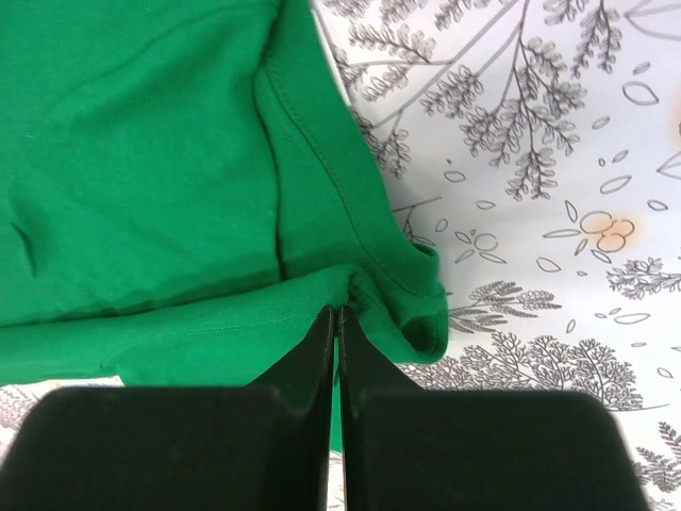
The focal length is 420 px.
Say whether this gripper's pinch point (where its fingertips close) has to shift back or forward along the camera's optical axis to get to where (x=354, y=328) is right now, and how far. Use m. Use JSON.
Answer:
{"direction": "back", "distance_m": 0.030}

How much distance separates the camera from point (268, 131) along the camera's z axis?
0.151 meters

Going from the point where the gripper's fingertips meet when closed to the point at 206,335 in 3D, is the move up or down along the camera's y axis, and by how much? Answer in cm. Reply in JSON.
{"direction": "down", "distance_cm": 2.1}

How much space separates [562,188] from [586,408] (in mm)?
122

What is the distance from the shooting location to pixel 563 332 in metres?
0.170

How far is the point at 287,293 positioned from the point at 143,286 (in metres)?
0.096

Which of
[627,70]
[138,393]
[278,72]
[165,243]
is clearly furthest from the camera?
[165,243]

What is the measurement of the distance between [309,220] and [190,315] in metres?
0.093

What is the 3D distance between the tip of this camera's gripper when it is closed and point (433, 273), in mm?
42

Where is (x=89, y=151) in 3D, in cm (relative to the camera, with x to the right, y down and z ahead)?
(-11.0, -4.7, 18.1)

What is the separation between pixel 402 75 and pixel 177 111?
8.4 cm

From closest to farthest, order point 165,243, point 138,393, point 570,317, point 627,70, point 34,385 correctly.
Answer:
point 138,393 < point 627,70 < point 570,317 < point 165,243 < point 34,385

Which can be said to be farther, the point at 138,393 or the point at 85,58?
the point at 85,58

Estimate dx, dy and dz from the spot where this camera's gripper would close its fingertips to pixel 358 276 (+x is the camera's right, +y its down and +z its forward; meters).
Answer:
(0.008, -0.013, 0.015)

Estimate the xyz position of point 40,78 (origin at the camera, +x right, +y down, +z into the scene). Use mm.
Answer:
(-121, -73, 167)

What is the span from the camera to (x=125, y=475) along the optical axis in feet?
0.098

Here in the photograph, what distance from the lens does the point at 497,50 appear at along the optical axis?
120mm

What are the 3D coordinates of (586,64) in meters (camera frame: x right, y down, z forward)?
(0.069, -0.055, 0.116)

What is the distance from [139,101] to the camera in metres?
0.156

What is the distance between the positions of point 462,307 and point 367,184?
0.224 ft

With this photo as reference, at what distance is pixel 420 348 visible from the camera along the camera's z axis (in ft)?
0.601

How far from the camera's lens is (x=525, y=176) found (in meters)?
0.139

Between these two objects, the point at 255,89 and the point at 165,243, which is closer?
the point at 255,89

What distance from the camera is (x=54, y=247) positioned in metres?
0.230

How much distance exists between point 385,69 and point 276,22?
3.7 cm

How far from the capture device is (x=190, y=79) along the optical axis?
0.144m

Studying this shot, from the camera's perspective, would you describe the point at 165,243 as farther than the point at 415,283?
Yes
